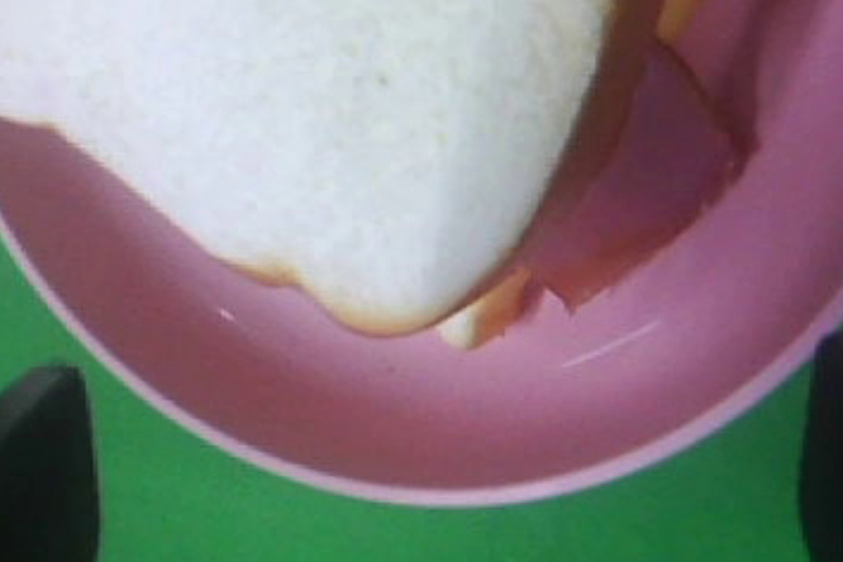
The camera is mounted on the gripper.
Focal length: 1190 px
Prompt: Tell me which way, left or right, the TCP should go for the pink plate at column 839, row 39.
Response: Right

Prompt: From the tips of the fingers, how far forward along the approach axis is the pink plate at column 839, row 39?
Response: 8.4 centimetres

